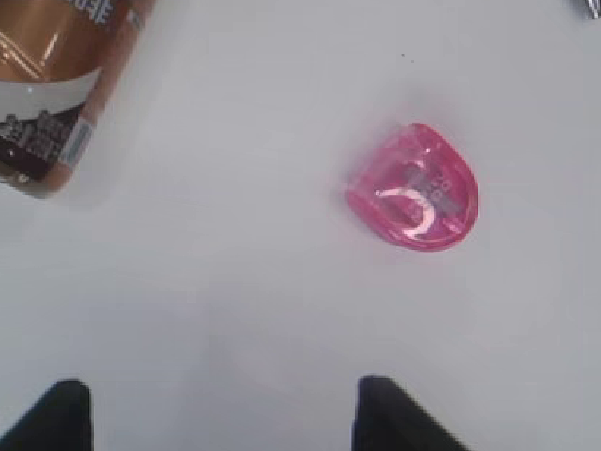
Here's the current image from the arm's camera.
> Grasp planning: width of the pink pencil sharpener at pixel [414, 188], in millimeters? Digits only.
38
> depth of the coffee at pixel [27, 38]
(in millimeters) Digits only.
183
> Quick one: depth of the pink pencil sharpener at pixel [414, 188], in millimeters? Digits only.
243
